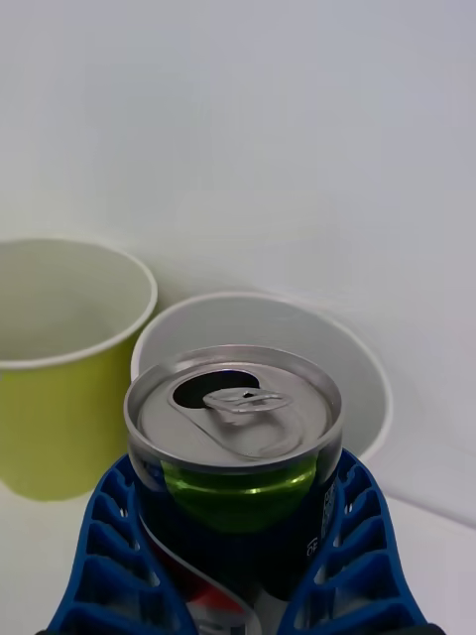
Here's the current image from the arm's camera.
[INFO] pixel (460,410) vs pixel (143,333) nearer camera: pixel (143,333)
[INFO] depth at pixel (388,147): 28.9 centimeters
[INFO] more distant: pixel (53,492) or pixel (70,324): pixel (70,324)
